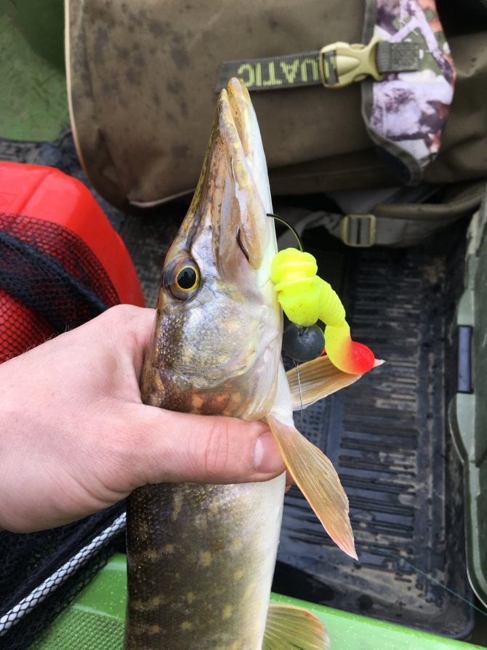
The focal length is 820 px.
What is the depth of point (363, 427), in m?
0.89
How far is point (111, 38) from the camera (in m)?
0.84
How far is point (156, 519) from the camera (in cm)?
59.5
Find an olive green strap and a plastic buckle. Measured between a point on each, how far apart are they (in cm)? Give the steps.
Olive green strap: at (321, 65), depth ≈ 79.2 cm
Plastic buckle: at (348, 63), depth ≈ 78.4 cm
Offset in the image plane ≈ 2.5 cm
Depth offset = 79.2 - 78.4 = 0.8 cm
Total distance = √(offset in the image plane² + depth offset²) = √(2.5² + 0.8²) = 2.6 cm
